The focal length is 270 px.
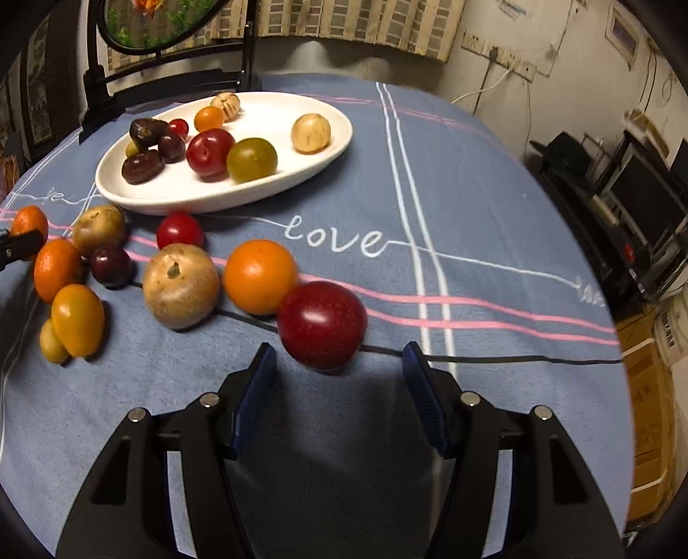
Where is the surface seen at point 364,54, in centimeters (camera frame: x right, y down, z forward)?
(8.8, -82.8, 70.0)

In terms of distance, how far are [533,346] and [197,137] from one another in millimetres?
280

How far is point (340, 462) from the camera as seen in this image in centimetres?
9.4

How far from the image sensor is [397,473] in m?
0.091

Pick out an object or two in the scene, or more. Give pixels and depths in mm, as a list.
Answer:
- blue tablecloth (473,206): 206 mm
- orange (260,277): 115 mm
- red plum (321,325): 100 mm

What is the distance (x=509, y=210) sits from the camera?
21.3cm

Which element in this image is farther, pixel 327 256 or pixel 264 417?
pixel 327 256

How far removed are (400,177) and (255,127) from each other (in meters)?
0.176

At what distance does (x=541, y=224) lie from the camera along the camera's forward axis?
8.49 inches

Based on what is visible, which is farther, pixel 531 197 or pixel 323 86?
pixel 323 86

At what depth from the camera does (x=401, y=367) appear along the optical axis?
121mm

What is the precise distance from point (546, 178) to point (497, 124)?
0.995ft

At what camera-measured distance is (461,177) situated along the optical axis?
0.232 m

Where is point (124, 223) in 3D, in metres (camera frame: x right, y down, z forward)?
(-0.159, -0.042, 0.143)

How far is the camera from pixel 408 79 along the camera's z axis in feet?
2.497

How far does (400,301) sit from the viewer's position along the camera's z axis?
0.143 m

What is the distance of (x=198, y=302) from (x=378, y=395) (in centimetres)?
9.4

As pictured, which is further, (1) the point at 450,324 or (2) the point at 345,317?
(1) the point at 450,324
